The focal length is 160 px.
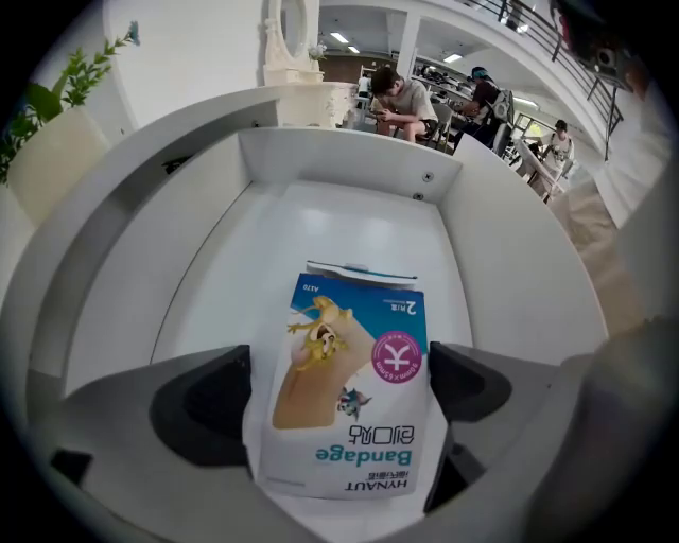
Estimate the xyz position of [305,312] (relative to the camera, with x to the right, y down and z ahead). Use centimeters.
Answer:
(-2.5, 2.8, 10.1)

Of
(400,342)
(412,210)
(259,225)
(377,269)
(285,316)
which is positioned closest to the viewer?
(400,342)

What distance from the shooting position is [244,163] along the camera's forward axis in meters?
0.183

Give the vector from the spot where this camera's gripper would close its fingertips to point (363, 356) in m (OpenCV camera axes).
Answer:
(0.003, -0.005, -0.028)

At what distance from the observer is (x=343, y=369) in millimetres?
77

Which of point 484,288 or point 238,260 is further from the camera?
point 238,260

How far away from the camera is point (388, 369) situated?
7.8 cm

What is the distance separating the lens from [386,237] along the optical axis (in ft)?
0.508

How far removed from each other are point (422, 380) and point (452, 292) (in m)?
0.081

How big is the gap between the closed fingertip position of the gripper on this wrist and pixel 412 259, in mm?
91

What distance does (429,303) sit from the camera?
0.396ft

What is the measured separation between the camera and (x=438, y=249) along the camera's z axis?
15.3 cm

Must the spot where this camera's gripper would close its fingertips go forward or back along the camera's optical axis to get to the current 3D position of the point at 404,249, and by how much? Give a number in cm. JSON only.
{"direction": "forward", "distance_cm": 3.8}

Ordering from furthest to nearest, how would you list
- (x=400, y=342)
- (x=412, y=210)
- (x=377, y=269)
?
(x=412, y=210), (x=377, y=269), (x=400, y=342)

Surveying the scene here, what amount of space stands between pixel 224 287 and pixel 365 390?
13.3 centimetres

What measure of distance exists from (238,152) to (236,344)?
22.8 centimetres

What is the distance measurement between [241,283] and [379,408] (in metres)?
0.134

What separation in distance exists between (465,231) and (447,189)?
0.240 ft

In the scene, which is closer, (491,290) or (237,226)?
(491,290)

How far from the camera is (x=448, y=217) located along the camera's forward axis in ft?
0.581

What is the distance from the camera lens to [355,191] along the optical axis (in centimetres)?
19.3

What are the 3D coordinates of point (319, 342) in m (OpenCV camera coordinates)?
(-0.013, 0.043, 0.089)

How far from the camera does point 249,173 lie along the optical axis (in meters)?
0.199

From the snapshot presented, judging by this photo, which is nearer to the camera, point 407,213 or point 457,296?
point 457,296

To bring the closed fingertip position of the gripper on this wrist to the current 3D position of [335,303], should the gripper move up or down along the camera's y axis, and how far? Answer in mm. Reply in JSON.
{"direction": "up", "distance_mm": 32}

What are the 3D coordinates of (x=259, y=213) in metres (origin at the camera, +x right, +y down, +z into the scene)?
(-0.098, -0.066, 0.171)

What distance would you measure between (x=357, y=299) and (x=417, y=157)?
17.8cm
